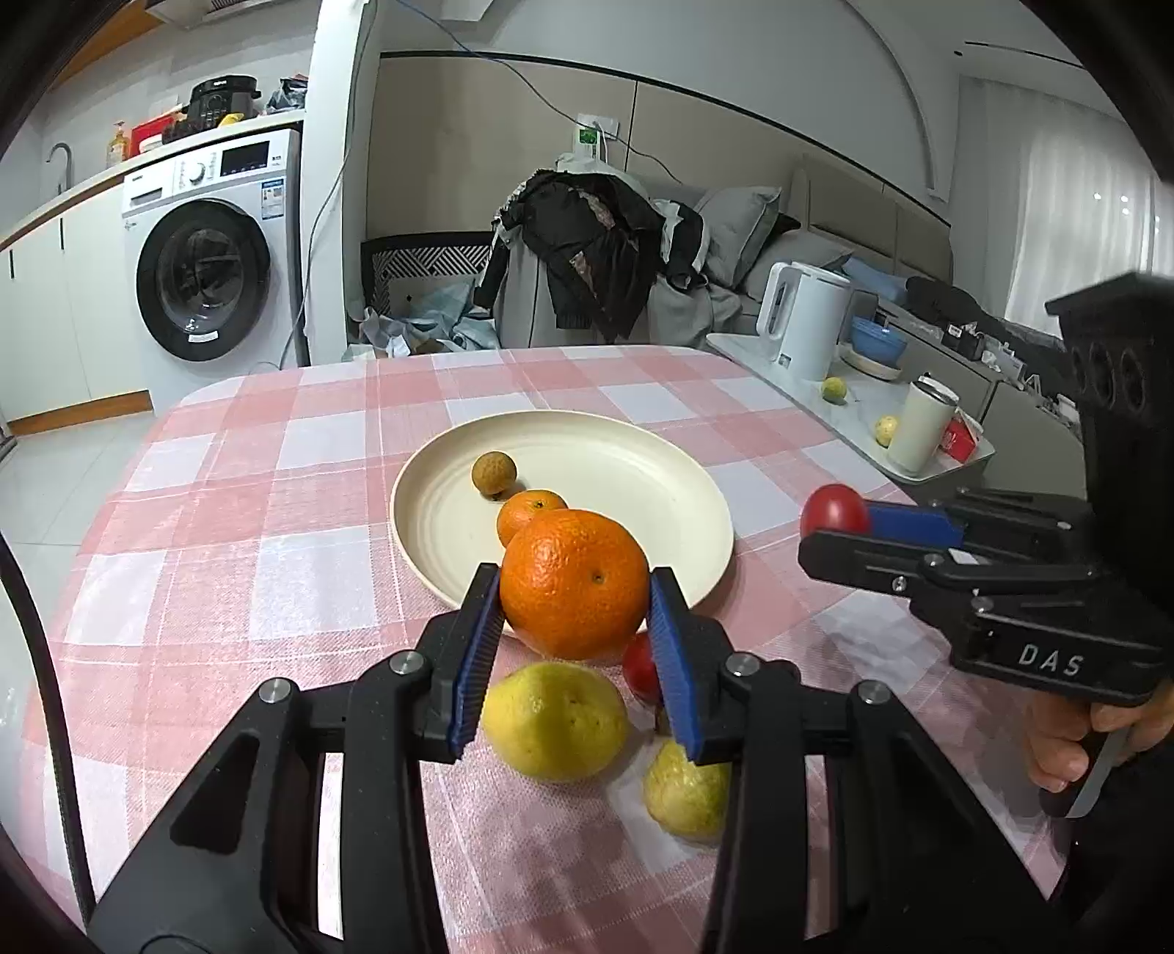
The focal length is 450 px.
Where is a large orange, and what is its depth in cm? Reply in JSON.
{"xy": [572, 571], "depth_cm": 9.7}
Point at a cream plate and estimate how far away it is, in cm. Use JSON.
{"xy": [613, 468], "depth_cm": 31.9}
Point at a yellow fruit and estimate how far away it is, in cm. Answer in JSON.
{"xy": [552, 720], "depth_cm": 12.8}
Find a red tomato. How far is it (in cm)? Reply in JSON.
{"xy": [833, 508], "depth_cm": 15.6}
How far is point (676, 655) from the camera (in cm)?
8.4
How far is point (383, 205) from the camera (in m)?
1.381
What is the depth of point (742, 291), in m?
1.422
